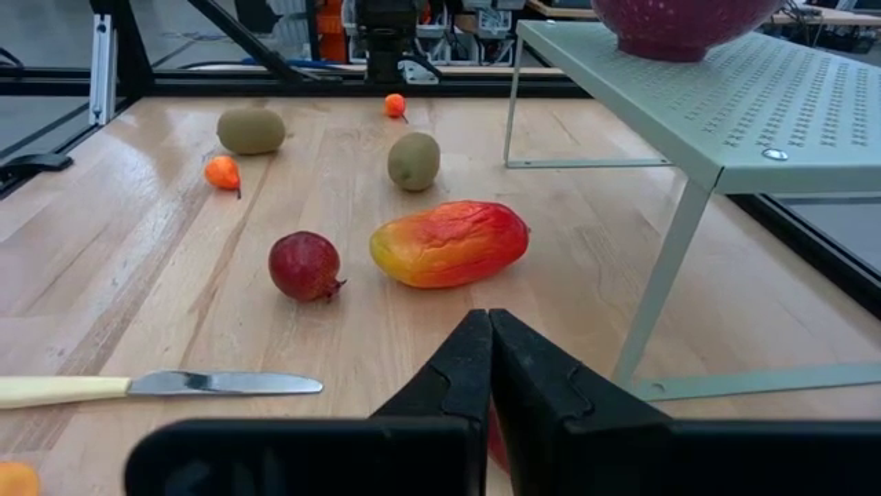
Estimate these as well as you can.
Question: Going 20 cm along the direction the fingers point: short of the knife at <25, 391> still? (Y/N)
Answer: N

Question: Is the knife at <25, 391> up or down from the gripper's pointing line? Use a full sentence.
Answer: To aim directly at the knife at <25, 391>, the end effector must shift, in its own frame, down.

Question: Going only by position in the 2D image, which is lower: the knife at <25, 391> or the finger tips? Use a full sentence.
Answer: In the 2D image, the knife at <25, 391> appears lower than the finger tips.

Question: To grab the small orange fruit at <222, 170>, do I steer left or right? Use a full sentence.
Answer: Horizontally, the small orange fruit at <222, 170> is offset from the gripper to the left.

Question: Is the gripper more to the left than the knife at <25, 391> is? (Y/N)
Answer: N

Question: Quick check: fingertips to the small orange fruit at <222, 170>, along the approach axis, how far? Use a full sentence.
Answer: In the pointing direction, the distance still to close between the jaws and the small orange fruit at <222, 170> is 34.2 cm.

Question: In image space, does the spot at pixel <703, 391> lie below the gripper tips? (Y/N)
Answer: Y.

